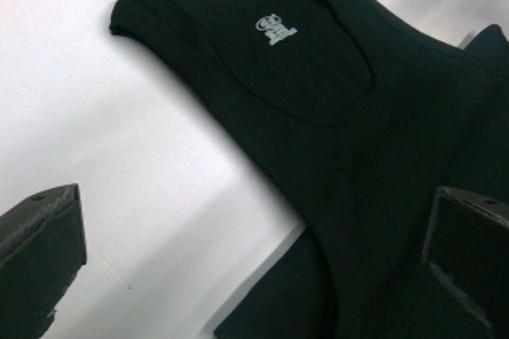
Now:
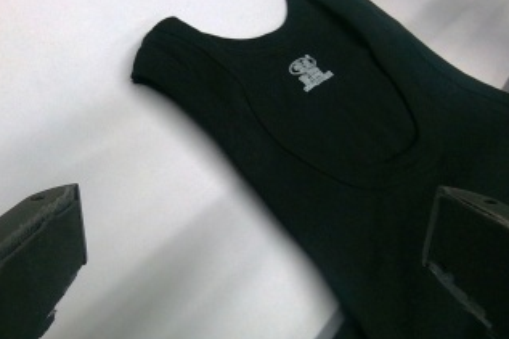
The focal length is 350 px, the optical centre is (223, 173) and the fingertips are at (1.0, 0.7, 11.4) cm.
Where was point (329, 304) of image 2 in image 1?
[291, 220]
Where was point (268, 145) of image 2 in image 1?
[235, 88]
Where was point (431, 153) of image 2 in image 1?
[385, 98]
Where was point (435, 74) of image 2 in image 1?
[392, 32]
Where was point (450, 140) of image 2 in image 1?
[404, 87]
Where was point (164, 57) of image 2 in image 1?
[140, 9]
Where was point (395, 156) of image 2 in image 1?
[353, 100]
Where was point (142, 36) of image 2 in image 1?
out of view
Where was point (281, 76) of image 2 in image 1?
[249, 31]
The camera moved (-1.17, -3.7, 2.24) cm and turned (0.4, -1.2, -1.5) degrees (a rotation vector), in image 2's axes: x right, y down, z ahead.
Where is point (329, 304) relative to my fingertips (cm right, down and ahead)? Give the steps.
Match in image 1: (291, 220)
Lens distortion: small
Without the rotation = (291, 220) rotated by (-0.4, 1.2, 1.5) degrees = (297, 225)
Disparity in y = 225 - 304 = -79 px
Pixels from centre = 225 - 173 = 52 px
Depth = (focal length * move down - pixels from centre * move ahead) / disparity = (350 * (-3.7) - 52 * 2.24) / (-79) = (-1295 - 116.48) / (-79) = -1411.48 / (-79) = 17.9 cm
Right of the camera = (x - centre x) * depth / focal length = (329 - 223) * 17.9 / 350 = 5.4 cm
Down from the camera = (y - centre y) * depth / focal length = (304 - 173) * 17.9 / 350 = 6.7 cm
Offset = (right, down, depth) - fingertips = (5.4, 6.7, 17.9) - (1.0, 0.7, 11.4) = (4.4, 6.0, 6.5) cm
If I closed now, would that point be between the fingertips? no
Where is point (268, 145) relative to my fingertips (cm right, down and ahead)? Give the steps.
Match in image 1: (235, 88)
Lens distortion: small
Without the rotation = (235, 88) rotated by (-0.4, 1.2, 1.5) degrees = (245, 91)
Disparity in y = 91 - 145 = -54 px
Pixels from centre = 91 - 173 = -82 px
Depth = (focal length * move down - pixels from centre * move ahead) / disparity = (350 * (-3.7) - (-82) * 2.24) / (-54) = (-1295 - (-183.68)) / (-54) = -1111.32 / (-54) = 20.6 cm
Right of the camera = (x - centre x) * depth / focal length = (268 - 223) * 20.6 / 350 = 2.6 cm
Down from the camera = (y - centre y) * depth / focal length = (145 - 173) * 20.6 / 350 = -1.6 cm
Offset = (right, down, depth) - fingertips = (2.6, -1.6, 20.6) - (1.0, 0.7, 11.4) = (1.6, -2.3, 9.2) cm
If I closed now, would that point be between the fingertips? no
